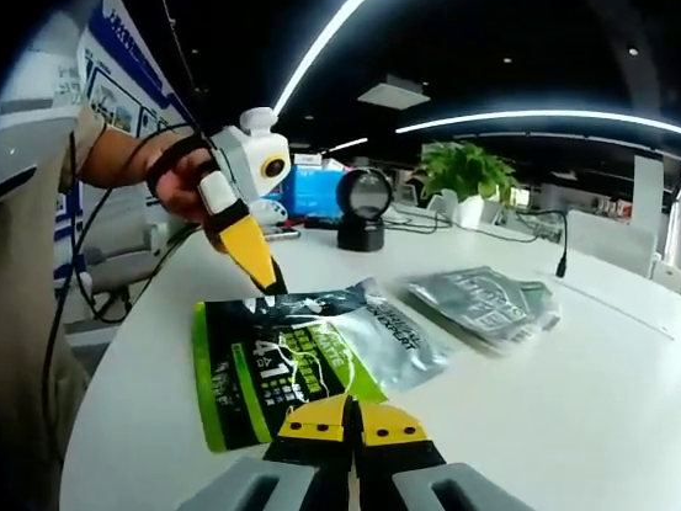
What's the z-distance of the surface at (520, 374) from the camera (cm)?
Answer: About 13 centimeters
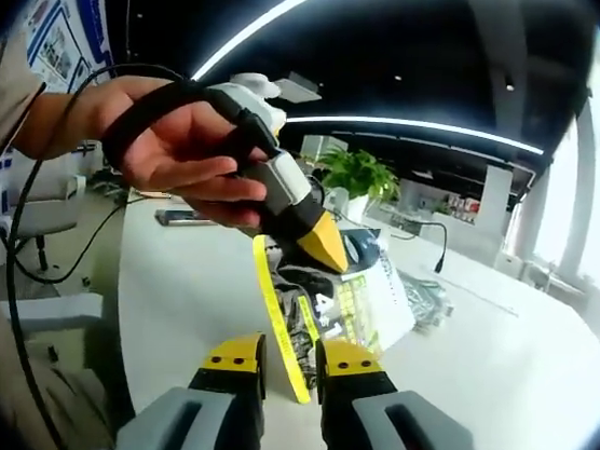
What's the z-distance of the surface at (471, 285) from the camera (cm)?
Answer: About 44 centimeters
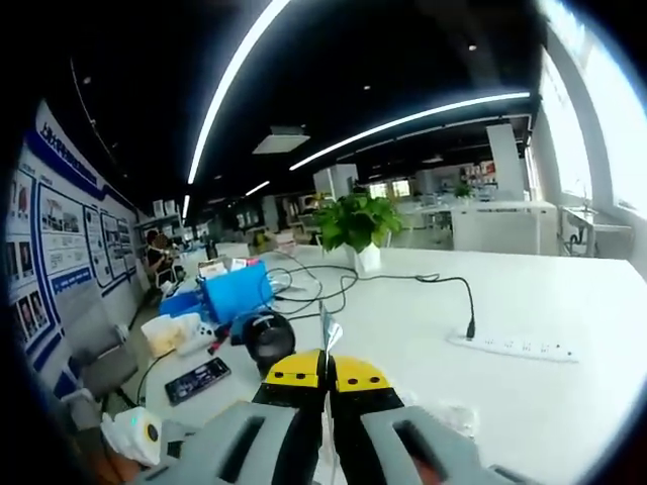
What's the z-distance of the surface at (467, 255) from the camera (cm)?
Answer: About 78 centimeters
